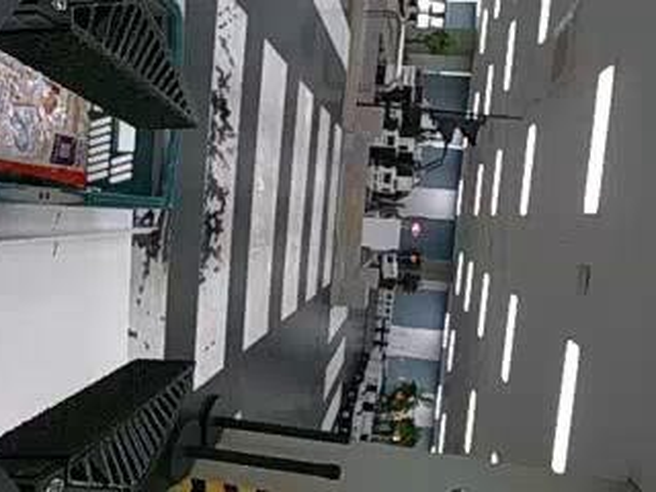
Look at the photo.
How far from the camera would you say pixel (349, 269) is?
7.30 metres.
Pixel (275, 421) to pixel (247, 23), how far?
3.52 metres.
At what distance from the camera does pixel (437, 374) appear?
14.61 metres.
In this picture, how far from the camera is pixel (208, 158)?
2.48 metres.
